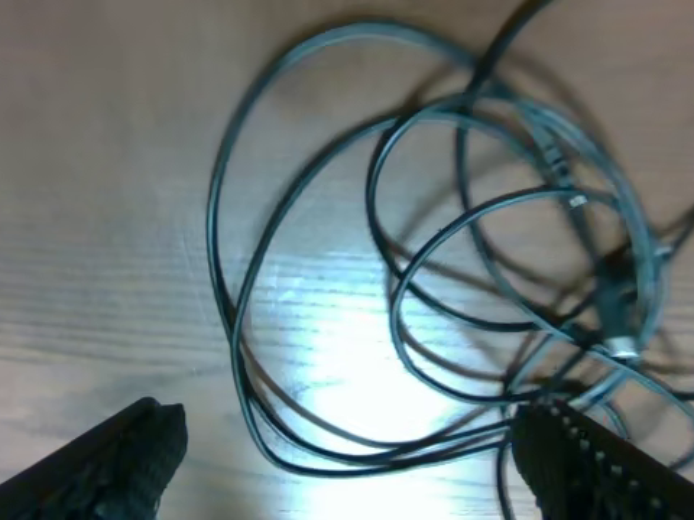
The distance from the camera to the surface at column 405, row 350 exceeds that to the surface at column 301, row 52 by 4.7 cm.
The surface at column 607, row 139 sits 20.5 cm from the camera.
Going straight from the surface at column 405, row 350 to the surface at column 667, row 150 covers 15.1 cm.
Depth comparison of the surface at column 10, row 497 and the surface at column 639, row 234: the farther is the surface at column 639, row 234.
